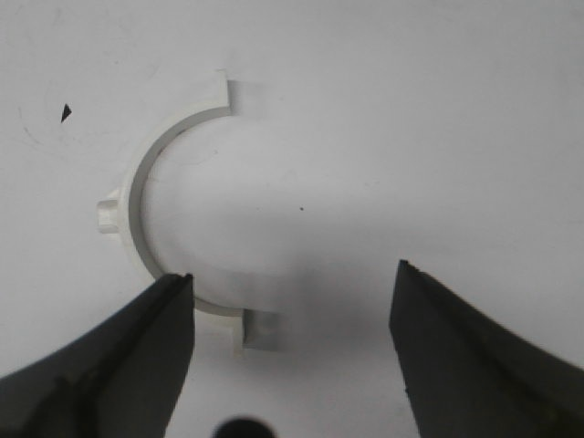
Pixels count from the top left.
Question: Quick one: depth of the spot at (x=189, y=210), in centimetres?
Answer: 25.4

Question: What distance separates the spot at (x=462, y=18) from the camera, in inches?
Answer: 10.7

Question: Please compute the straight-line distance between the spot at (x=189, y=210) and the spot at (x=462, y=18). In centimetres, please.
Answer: 19.8

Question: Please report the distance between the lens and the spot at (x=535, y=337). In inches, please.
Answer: 10.1

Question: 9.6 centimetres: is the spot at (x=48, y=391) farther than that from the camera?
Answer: no

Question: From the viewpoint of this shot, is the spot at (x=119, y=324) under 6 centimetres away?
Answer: no

